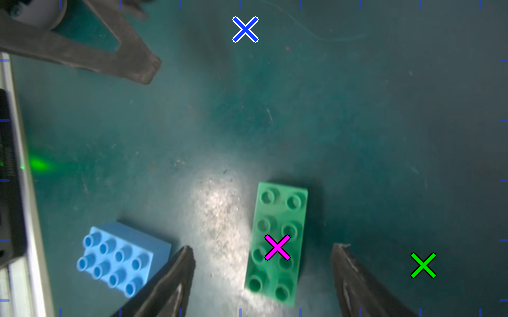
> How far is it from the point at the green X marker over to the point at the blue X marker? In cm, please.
21.1cm
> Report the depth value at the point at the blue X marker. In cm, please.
16.0cm
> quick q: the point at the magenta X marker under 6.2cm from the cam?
no
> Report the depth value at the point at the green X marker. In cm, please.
11.1cm
